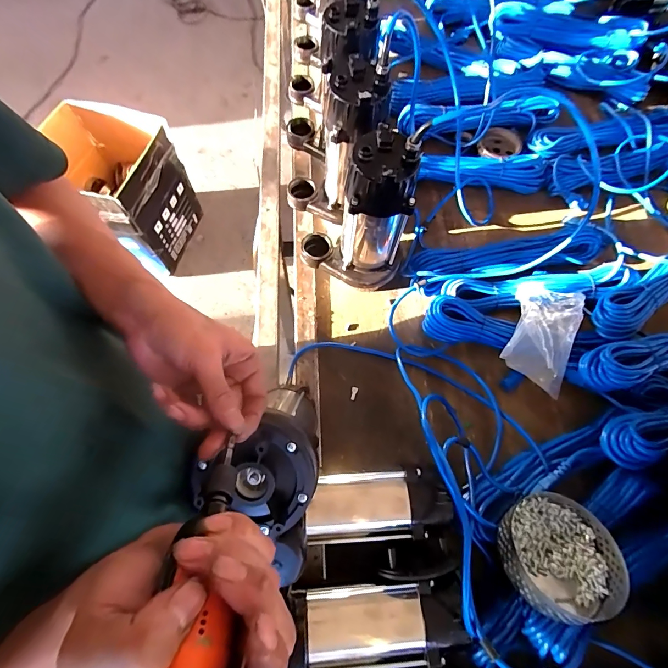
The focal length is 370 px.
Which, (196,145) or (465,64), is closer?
(465,64)

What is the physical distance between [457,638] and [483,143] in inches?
35.59

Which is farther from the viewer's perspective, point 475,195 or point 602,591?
point 475,195

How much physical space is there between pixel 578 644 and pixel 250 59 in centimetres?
286.8

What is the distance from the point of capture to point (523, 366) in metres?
0.587

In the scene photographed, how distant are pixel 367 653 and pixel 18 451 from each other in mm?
418

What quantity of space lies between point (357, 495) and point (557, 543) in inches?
10.61

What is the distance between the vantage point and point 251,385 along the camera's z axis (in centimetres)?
32.2

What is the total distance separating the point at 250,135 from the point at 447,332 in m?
1.828

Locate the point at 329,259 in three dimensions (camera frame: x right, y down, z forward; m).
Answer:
(-0.007, -0.129, 0.637)

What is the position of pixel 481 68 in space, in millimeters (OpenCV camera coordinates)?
(349, -629, 875)

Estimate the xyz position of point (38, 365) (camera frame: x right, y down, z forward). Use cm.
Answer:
(-19.1, 2.0, 23.9)

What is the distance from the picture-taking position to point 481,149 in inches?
31.67

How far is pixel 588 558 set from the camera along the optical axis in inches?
18.53

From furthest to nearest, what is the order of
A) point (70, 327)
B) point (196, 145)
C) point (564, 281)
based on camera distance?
1. point (196, 145)
2. point (564, 281)
3. point (70, 327)

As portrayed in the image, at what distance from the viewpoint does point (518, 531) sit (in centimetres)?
47.8

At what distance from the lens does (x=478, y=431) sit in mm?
597

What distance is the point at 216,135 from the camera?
6.417 feet

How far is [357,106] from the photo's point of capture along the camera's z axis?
1.630 feet

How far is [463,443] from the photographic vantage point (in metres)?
0.521

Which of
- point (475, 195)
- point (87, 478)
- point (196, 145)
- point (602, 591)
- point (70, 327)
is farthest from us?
point (196, 145)

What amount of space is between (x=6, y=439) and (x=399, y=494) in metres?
0.403
